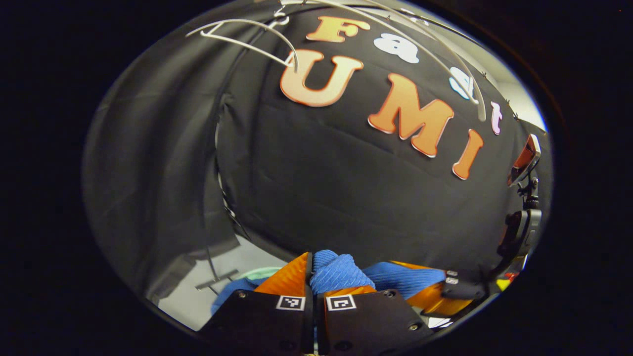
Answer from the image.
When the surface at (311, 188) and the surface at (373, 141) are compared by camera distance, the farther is the surface at (311, 188).
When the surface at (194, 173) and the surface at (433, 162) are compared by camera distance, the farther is the surface at (194, 173).
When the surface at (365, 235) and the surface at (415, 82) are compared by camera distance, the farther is the surface at (365, 235).
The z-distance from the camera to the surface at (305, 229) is 76.5 cm.
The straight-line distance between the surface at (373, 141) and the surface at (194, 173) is 80.1 cm.
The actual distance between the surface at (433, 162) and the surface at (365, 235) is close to 49.4 cm.
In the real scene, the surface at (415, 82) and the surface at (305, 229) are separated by 90.9 cm, point to point.
